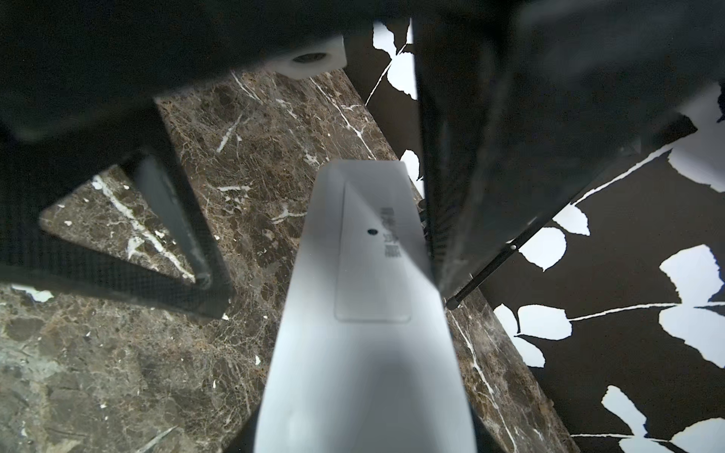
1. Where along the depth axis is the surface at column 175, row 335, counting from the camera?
The depth is 8.8 inches.
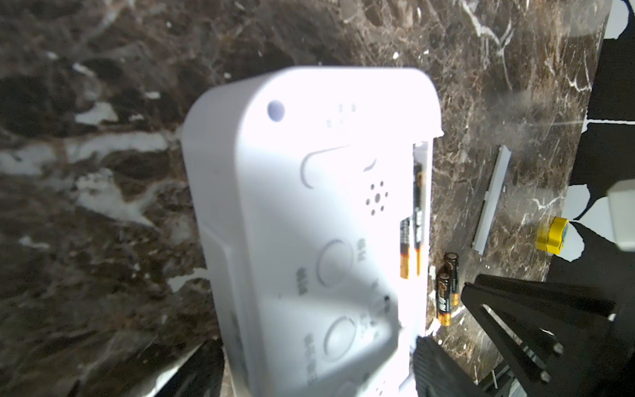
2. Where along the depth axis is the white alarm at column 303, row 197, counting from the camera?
The depth is 2.4 inches.
